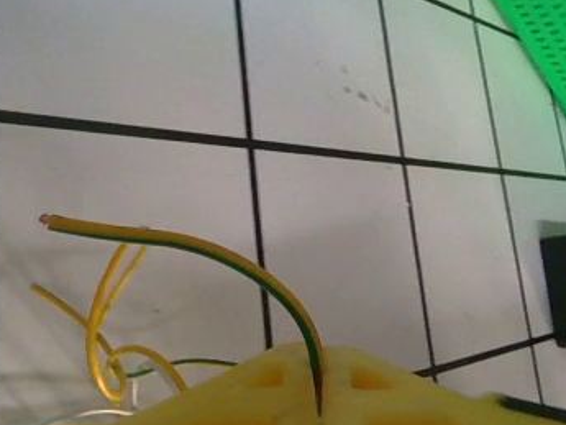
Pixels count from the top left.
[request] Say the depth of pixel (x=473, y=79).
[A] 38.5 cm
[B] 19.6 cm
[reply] A
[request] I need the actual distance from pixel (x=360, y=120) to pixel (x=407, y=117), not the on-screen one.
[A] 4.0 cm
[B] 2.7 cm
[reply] A
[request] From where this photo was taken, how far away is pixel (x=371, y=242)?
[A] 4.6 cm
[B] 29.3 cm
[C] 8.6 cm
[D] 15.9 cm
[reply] B
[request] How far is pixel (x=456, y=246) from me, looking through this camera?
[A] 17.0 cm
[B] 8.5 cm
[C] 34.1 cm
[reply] C
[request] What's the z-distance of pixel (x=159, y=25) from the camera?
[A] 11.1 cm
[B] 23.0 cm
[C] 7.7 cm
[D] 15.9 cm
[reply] B
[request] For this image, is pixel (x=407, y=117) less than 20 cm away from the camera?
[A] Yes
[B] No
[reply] B
